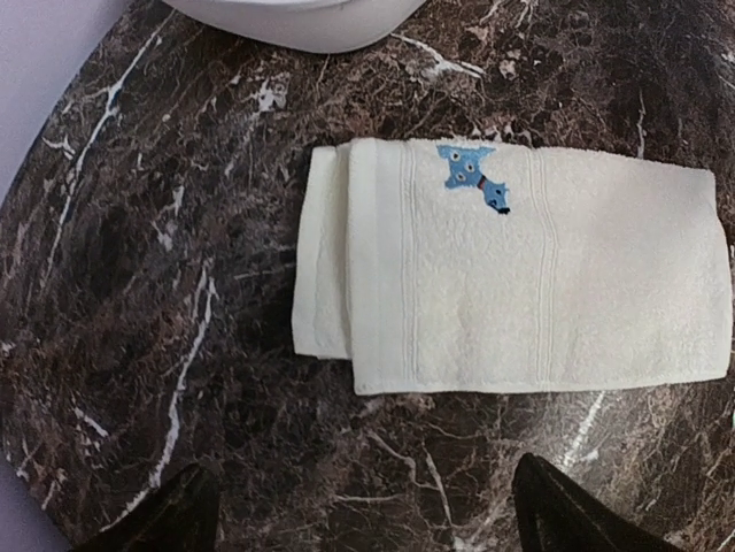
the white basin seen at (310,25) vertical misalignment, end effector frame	14 cm up
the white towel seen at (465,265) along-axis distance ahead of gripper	11 cm
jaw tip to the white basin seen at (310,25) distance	22 cm
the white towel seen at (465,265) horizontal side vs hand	right
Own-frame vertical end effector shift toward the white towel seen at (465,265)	up
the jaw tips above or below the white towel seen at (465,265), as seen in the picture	below
